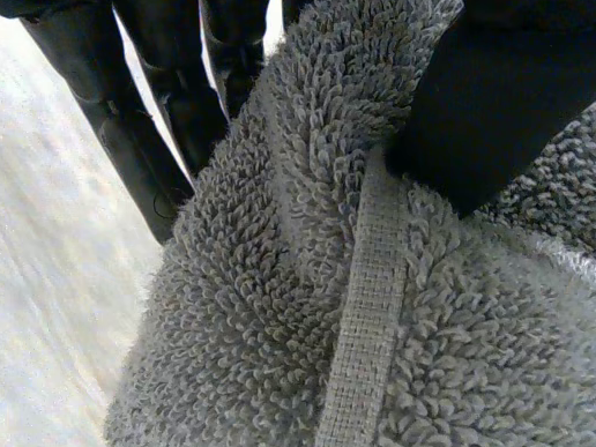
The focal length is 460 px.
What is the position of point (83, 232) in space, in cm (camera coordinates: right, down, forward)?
(-27.2, 1.2, 57.6)

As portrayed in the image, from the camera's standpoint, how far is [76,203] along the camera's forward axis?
1.895ft

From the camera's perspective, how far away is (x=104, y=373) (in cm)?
55.6

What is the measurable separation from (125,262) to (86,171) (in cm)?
12.9

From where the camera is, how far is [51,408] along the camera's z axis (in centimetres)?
51.7

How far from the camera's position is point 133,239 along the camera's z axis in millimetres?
609

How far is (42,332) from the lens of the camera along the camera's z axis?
52.9 cm

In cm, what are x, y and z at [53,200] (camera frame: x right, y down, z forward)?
(-30.3, -2.8, 56.4)

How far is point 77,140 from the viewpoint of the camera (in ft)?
1.95

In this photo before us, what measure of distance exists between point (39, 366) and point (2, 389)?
41 mm

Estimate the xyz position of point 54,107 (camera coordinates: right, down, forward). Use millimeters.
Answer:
(-311, -148, 585)

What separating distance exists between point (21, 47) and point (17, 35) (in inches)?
0.65

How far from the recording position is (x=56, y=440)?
51.4cm

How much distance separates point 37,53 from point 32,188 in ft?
0.58

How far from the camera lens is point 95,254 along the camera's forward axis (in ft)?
1.90

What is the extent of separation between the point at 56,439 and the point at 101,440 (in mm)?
50

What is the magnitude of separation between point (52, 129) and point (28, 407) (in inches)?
13.23

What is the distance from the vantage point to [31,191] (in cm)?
55.2
